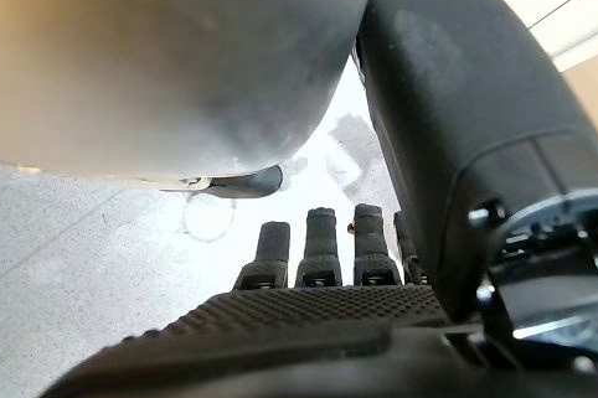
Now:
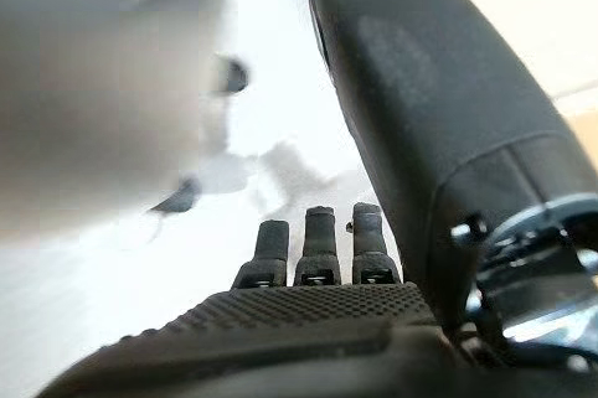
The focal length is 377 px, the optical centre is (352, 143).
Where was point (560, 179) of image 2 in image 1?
on the gripper
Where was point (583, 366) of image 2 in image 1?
on the gripper
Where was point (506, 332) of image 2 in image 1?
on the gripper
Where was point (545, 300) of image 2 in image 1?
on the gripper
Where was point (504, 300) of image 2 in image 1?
on the gripper
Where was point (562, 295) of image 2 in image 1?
on the gripper
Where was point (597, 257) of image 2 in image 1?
on the gripper
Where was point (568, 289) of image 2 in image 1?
on the gripper
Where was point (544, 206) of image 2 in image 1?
on the gripper
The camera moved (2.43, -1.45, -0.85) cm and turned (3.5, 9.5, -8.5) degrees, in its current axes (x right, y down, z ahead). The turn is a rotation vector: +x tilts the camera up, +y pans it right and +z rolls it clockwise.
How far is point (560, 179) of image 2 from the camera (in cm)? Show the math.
Match in image 1: it moves with the camera, so can't triangulate
Estimated depth: about 4.4 cm
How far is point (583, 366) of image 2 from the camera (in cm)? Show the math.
Match in image 1: it moves with the camera, so can't triangulate
Estimated depth: about 4.5 cm
